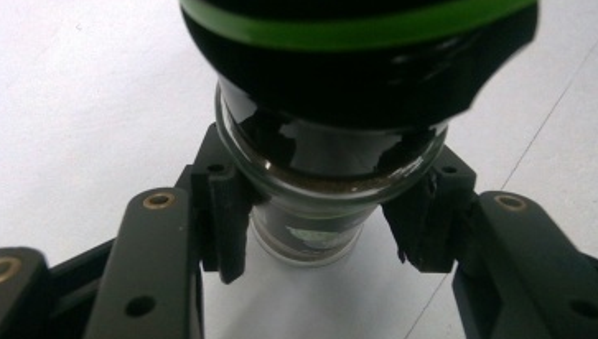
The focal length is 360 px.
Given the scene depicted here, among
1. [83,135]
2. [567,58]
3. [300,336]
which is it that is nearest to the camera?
[300,336]

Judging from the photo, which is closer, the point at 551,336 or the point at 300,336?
the point at 551,336

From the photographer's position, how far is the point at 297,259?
11.0 centimetres

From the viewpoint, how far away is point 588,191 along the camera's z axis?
14.4 centimetres

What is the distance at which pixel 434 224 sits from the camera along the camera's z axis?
0.062 metres

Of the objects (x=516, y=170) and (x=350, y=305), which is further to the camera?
(x=516, y=170)

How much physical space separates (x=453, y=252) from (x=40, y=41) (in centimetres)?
19.3

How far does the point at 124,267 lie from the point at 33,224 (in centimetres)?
12.2

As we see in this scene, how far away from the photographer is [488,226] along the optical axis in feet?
0.156

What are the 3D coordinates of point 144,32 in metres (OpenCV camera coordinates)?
(-0.073, -0.065, 0.168)

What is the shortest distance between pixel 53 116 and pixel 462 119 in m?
0.174

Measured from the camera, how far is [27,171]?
0.138m

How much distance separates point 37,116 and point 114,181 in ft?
0.158

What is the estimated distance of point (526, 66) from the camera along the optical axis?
16.9 cm

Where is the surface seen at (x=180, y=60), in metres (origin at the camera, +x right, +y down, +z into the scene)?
(-0.054, -0.050, 0.163)

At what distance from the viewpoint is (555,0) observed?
7.33 inches

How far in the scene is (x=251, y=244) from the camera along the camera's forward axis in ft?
0.426
